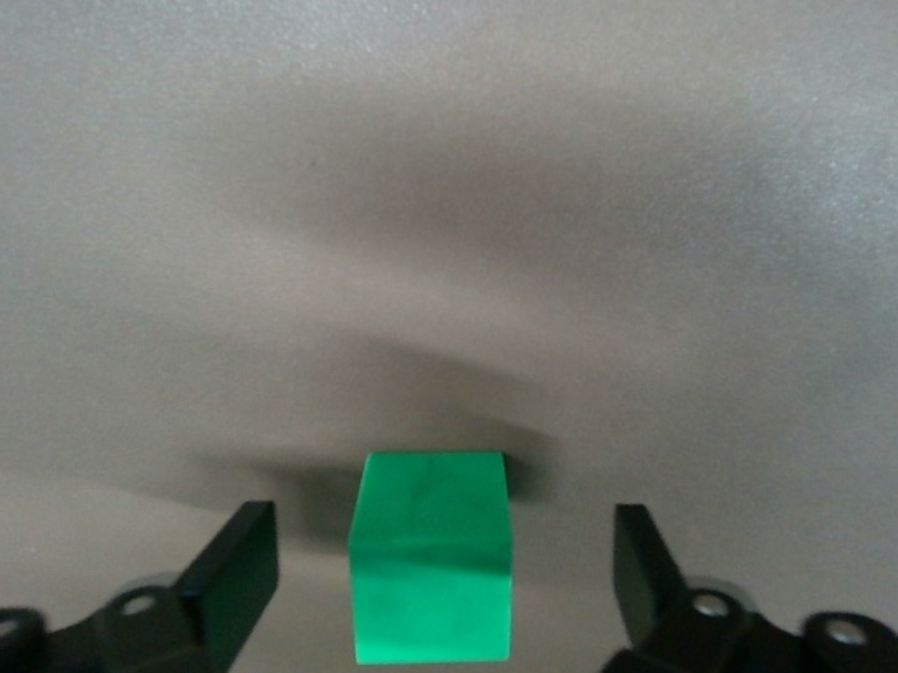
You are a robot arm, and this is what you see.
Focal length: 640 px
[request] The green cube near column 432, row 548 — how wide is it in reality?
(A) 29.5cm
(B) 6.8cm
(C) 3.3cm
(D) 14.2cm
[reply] C
